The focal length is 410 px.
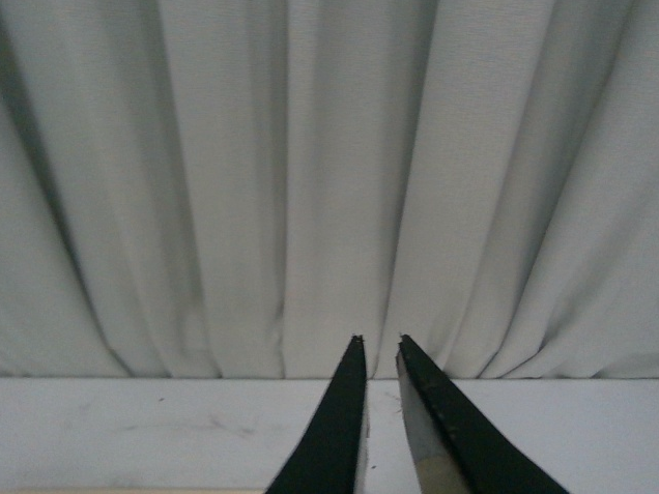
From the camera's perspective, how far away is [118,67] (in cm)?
27.3

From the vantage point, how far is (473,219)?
322mm

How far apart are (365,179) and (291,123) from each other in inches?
2.77

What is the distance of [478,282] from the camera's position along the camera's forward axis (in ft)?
1.230

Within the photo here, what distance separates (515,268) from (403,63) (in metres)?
0.211

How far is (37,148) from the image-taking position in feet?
1.059

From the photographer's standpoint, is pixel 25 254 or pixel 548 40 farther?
pixel 25 254

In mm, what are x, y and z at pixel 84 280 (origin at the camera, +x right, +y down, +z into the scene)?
(-230, 31, 385)

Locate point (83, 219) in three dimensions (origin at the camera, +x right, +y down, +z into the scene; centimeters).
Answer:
(-20.7, -2.4, 34.6)

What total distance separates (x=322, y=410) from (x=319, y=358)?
1.208ft

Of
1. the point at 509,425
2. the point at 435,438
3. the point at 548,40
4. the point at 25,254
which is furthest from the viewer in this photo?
the point at 509,425

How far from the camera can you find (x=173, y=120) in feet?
0.989

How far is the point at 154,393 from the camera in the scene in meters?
0.446

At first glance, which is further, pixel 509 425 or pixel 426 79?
pixel 509 425

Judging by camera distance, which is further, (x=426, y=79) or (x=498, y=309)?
(x=498, y=309)

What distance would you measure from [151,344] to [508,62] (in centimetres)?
40.4

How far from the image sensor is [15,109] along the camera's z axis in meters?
0.312

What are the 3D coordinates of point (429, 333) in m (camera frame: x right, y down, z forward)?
(0.098, 0.086, 0.404)

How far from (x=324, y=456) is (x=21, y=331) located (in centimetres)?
46.7

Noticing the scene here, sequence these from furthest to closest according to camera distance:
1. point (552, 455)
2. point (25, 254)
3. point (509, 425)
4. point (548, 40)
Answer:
point (509, 425), point (552, 455), point (25, 254), point (548, 40)

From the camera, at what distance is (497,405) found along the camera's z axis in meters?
0.429

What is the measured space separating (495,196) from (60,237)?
367 millimetres

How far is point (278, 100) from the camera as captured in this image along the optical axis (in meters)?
0.286
